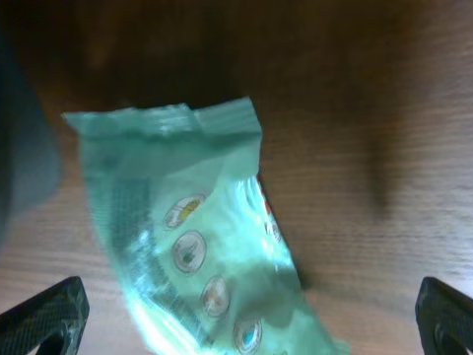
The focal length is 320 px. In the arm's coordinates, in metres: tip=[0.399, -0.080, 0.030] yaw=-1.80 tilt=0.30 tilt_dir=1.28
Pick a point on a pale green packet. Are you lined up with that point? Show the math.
Pale green packet: at (214, 274)
Going straight down, the gripper lands at: (276, 241)
Gap right in the image ≈ -0.015 m
Gap up in the image ≈ -0.001 m
Image right, in the arm's axes = (cos(yaw), sin(yaw)) = (cos(-1.80), sin(-1.80)) = (-0.227, -0.974)
Image up, in the arm's axes = (-sin(yaw), cos(yaw)) = (0.974, -0.227)
Move = gap right × image right + gap up × image up = -0.015 × (-0.227, -0.974) + (-0.001) × (0.974, -0.227) = (0.002, 0.015) m
Goal = tip + move = (0.399, -0.080) + (0.002, 0.015) = (0.401, -0.065) m
Length of the move = √(0.002² + 0.015²) = 0.015 m
Lined up (within 0.02 m)? 0.015 < 0.02, so yes
